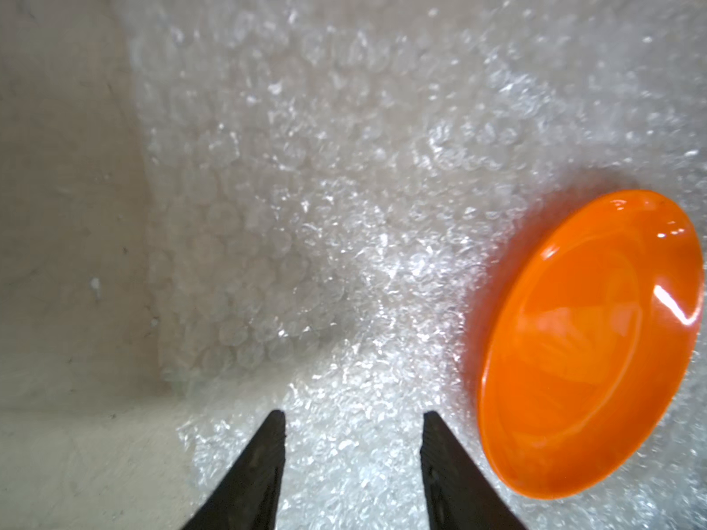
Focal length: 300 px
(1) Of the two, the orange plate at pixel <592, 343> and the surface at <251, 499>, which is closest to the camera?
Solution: The surface at <251, 499>
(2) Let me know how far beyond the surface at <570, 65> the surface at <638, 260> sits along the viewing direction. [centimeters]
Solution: ~2.9cm
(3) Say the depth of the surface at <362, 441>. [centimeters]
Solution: ~13.8cm
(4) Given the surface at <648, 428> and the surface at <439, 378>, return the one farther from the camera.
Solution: The surface at <648, 428>
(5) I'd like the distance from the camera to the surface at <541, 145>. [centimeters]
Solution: ~13.2cm
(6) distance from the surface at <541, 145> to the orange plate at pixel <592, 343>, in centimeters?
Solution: ~10.6cm
